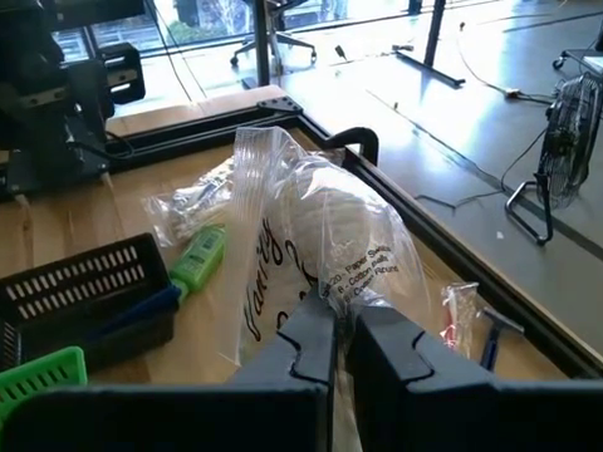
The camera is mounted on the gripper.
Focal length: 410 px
> The spot at <486, 136> vs the spot at <493, 360>: is the first one nearer the camera?
a: No
b: Yes
a
> Find the distance between the spot at <293, 344> and the camera.
a: 6.9 centimetres
b: 3.2 centimetres
a
> In this picture, how far from the camera is the spot at <153, 215>?
a: 82.2 centimetres
b: 49.3 centimetres
c: 29.6 centimetres
b
> How far is the spot at <368, 192> from me, looking through this camera?
a: 18.2 centimetres
b: 11.3 centimetres
b
> Would you say the spot at <297, 20> lies more than 600 centimetres from where the camera is?
a: No
b: Yes
a
> Is the spot at <124, 182> nearer than 40 centimetres to the camera or not?
a: Yes
b: No
b
> Can you estimate how far the spot at <368, 192> is from the spot at <486, 136>?
a: 457.1 centimetres
b: 257.1 centimetres
b
